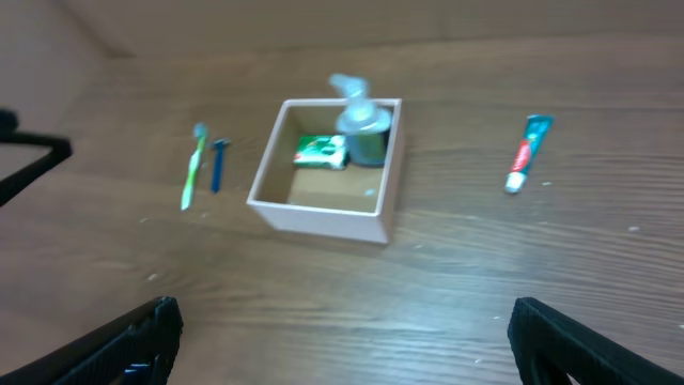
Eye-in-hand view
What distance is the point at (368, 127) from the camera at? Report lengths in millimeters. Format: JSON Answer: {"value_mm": 488}
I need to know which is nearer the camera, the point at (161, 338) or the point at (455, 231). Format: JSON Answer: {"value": "point at (161, 338)"}
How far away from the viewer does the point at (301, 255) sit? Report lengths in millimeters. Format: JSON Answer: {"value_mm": 537}
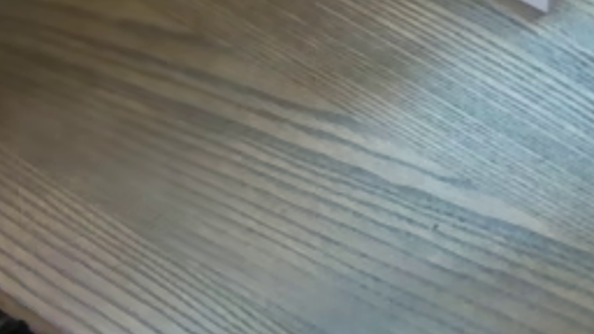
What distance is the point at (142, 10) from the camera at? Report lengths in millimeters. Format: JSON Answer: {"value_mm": 465}
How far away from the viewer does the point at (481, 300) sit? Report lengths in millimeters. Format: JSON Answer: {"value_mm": 403}
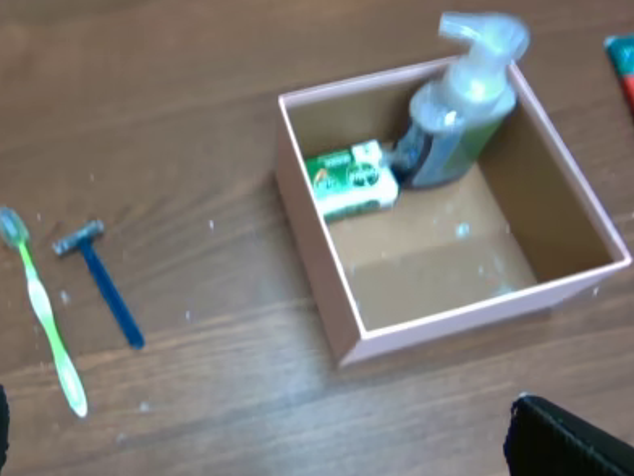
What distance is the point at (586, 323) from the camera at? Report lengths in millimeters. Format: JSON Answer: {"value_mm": 453}
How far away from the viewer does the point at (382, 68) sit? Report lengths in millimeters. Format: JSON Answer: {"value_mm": 542}
